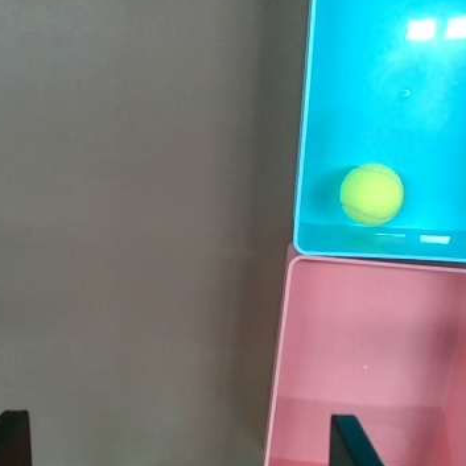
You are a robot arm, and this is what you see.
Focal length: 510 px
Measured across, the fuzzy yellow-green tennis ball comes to 64 mm.
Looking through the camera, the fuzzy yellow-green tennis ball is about 528 mm away.
